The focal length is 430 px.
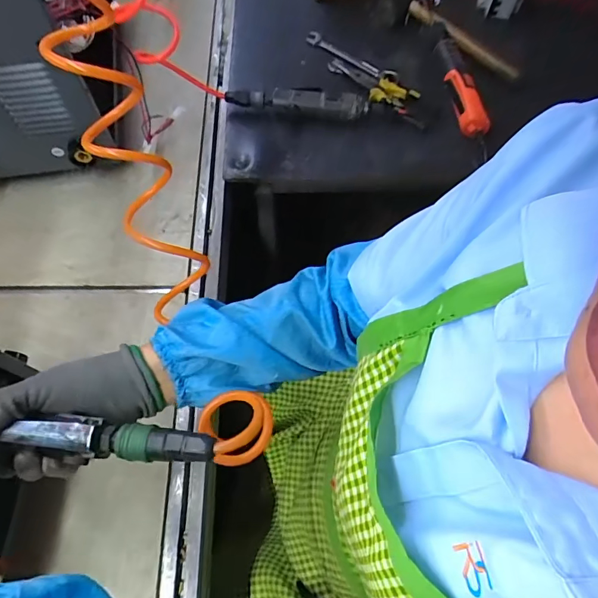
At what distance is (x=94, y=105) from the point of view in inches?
21.96

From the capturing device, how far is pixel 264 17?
1039mm

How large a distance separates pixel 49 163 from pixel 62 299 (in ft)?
0.67

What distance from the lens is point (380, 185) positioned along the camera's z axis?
2.292 ft

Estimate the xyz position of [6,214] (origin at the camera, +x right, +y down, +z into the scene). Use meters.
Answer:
(-0.423, -0.122, 0.628)

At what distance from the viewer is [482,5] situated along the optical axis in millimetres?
804

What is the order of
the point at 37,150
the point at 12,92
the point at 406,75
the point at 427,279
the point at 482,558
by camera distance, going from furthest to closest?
1. the point at 406,75
2. the point at 37,150
3. the point at 12,92
4. the point at 427,279
5. the point at 482,558

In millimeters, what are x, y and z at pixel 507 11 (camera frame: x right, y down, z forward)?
(376, -518, 781)

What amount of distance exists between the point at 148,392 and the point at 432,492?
241mm

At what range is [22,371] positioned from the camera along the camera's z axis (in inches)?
17.51

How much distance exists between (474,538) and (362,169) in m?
0.56

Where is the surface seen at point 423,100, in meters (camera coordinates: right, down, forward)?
(0.198, -0.315, 0.690)

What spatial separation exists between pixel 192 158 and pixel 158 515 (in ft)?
1.62

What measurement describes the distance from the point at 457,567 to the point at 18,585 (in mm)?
226

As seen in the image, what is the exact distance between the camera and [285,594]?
22.08 inches

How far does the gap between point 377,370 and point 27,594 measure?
24.4 cm

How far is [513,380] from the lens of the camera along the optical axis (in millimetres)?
215

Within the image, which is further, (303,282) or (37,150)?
(37,150)

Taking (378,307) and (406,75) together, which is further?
(406,75)

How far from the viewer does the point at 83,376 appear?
1.156ft

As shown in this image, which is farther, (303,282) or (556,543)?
(303,282)

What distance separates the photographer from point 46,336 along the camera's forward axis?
1.864 ft

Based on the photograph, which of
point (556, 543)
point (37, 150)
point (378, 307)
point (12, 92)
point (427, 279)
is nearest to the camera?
point (556, 543)
